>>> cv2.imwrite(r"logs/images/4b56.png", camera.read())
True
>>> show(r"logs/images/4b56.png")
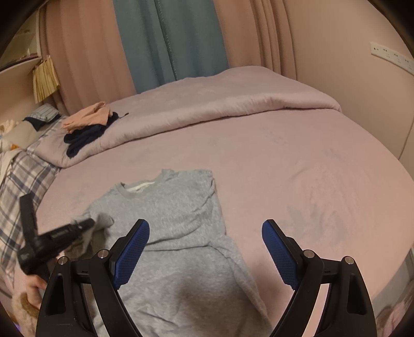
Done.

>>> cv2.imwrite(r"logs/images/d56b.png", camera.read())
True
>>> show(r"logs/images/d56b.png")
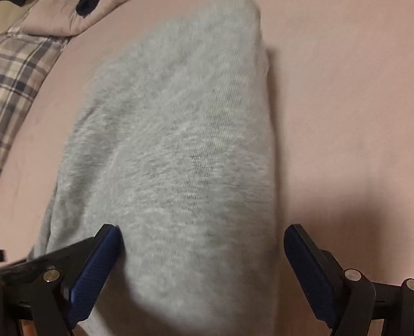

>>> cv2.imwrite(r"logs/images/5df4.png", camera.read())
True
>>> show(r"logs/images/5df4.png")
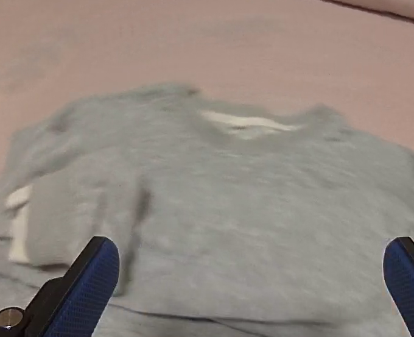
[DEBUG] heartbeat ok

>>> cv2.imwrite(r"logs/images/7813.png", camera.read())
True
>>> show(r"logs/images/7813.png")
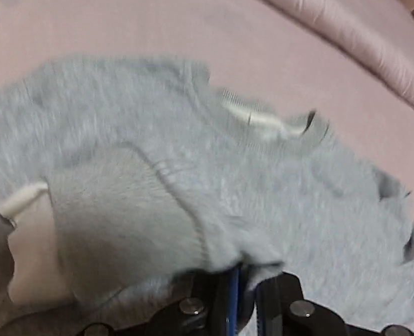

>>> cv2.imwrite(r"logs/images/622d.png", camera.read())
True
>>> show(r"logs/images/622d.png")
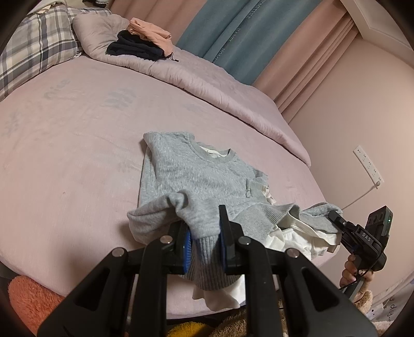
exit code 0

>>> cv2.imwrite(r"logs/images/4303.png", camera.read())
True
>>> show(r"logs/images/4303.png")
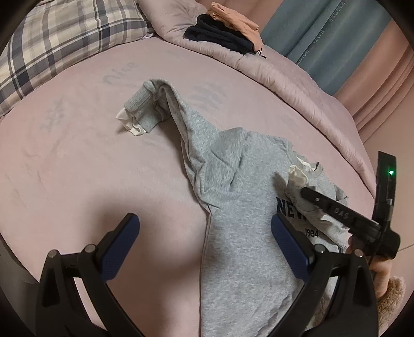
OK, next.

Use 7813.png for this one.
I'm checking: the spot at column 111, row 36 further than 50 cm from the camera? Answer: No.
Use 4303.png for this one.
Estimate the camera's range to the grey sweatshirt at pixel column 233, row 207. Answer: 21.7 cm.
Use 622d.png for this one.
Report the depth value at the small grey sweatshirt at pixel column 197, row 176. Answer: 27.8 cm.
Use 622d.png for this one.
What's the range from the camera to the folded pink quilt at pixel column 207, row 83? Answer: 63.8 cm.
